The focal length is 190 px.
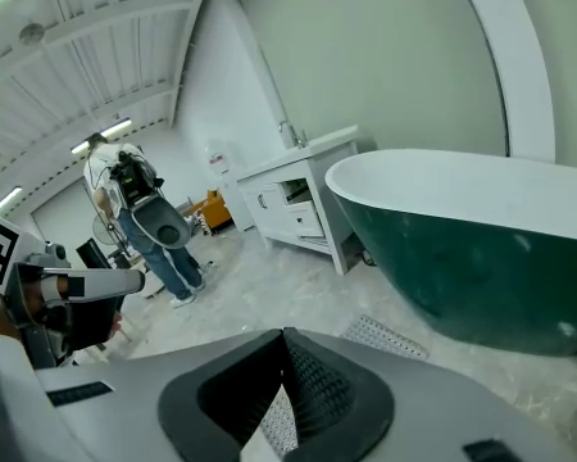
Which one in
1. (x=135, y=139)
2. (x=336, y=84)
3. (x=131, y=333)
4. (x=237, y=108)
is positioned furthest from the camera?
(x=135, y=139)

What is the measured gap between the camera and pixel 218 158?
251.0 centimetres

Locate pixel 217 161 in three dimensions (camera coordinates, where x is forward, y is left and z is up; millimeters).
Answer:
(2514, 987, 978)

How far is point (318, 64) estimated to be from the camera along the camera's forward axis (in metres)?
1.149

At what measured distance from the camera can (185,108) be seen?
3.106m

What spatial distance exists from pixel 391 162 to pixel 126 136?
19.122 feet

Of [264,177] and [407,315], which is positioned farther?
[264,177]

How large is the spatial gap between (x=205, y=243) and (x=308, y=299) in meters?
2.437

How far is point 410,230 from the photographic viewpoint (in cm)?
44.4

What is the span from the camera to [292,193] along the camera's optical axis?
1.308 metres

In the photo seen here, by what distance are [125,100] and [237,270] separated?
3491 millimetres

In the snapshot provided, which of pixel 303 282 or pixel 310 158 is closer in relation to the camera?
pixel 310 158

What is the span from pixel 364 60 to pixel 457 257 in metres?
1.236

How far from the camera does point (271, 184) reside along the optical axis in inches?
50.90

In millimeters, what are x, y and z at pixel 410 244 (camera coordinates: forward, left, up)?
(469, -327, -35)

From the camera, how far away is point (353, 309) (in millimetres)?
936

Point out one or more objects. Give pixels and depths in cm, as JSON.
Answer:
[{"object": "mat", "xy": [386, 338], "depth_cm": 72.4}]

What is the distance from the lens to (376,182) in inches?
34.76
